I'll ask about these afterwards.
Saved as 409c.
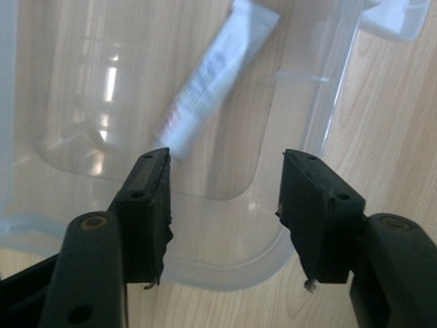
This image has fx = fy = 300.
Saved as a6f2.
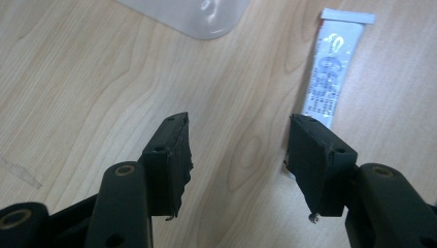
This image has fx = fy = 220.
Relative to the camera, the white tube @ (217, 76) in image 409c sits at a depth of 212 mm.
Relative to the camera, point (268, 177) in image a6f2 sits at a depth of 163 mm.
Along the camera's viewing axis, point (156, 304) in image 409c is 258 mm out.
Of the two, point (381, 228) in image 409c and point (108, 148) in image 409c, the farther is point (108, 148) in image 409c.
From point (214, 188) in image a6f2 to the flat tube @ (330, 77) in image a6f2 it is 113 mm.
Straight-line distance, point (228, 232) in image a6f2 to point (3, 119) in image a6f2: 218 mm.
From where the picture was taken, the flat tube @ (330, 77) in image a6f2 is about 152 mm away.
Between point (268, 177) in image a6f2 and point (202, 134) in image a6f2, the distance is 58 mm.
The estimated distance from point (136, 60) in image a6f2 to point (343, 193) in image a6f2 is 176 mm.
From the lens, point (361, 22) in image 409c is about 205 mm away.
